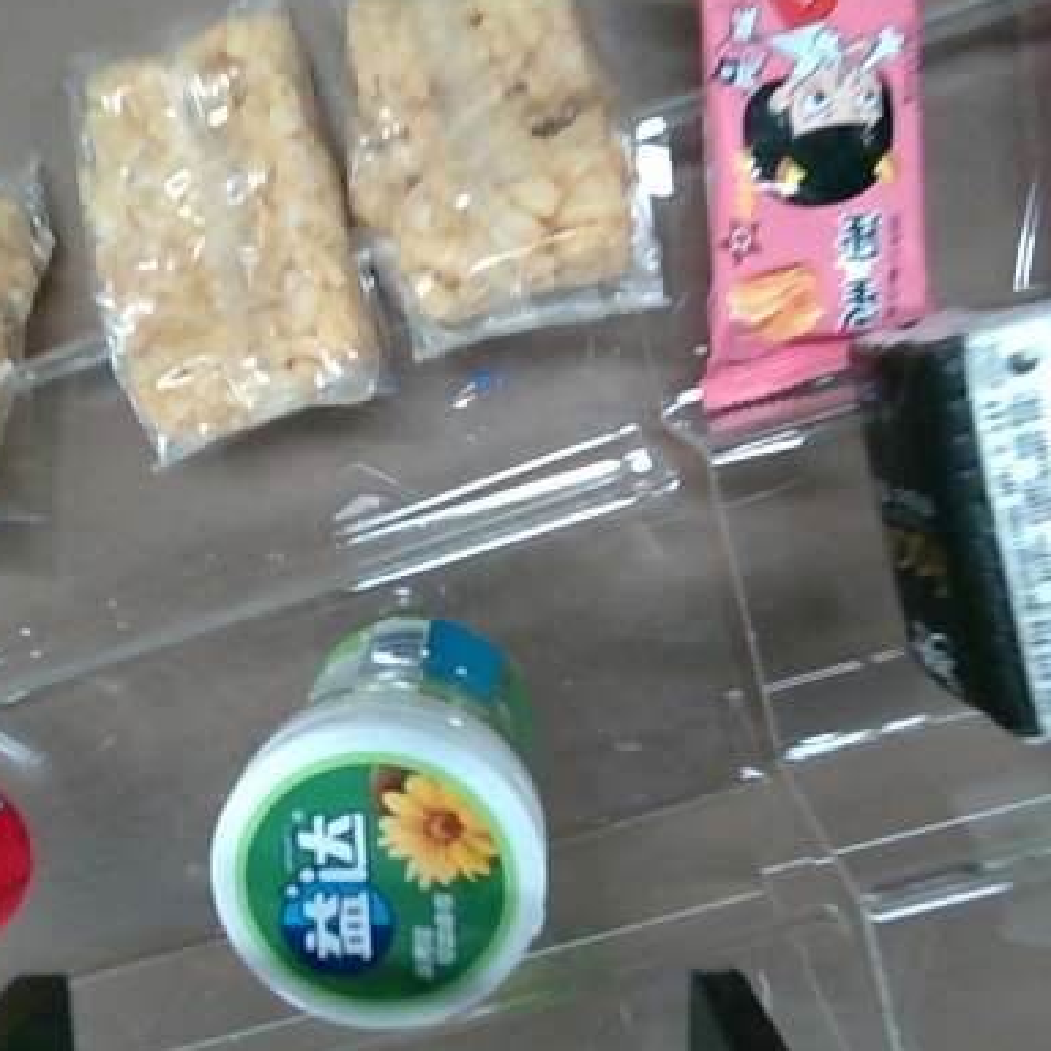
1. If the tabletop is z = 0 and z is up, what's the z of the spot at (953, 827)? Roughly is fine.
0 millimeters
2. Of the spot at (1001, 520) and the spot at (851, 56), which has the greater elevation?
the spot at (1001, 520)
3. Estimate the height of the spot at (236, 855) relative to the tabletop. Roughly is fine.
168 millimeters
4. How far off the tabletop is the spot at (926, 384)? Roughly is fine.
133 millimeters
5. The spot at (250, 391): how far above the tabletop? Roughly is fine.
49 millimeters
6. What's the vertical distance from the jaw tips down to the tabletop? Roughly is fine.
184 millimeters
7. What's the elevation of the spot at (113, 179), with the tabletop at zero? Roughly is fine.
25 millimeters
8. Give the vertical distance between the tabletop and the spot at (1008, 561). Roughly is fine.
138 millimeters
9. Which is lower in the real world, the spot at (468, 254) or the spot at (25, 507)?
the spot at (25, 507)
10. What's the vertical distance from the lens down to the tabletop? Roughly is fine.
323 millimeters
